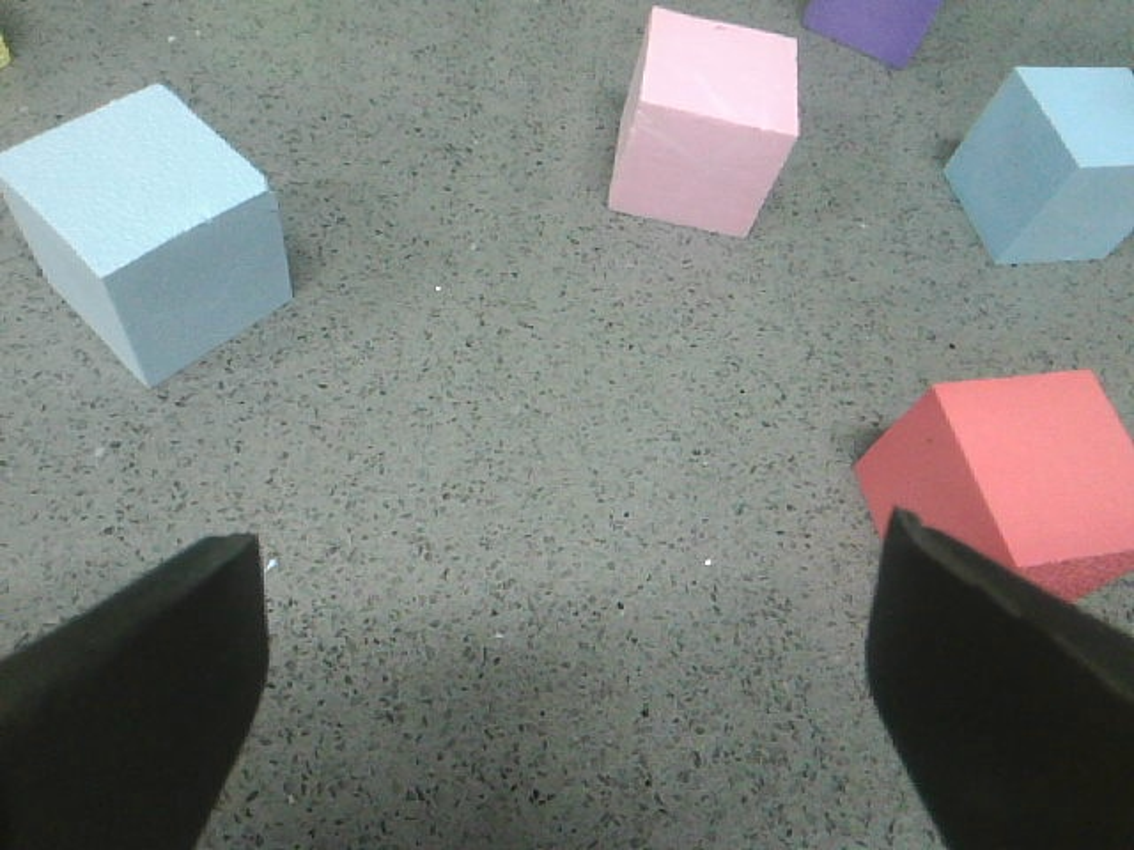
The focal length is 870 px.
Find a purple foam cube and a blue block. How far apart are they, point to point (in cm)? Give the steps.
Purple foam cube: pixel (888, 30), depth ≈ 45.1 cm
Blue block: pixel (1040, 172), depth ≈ 36.7 cm
Gap in the image plane ≈ 9.9 cm
Depth gap = 45.1 - 36.7 = 8.4 cm
Straight-line distance = √(gap in the image plane² + depth gap²) = √(9.9² + 8.4²) = 13.0 cm
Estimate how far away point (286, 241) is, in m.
0.34
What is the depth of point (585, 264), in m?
0.36
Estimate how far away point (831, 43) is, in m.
0.47
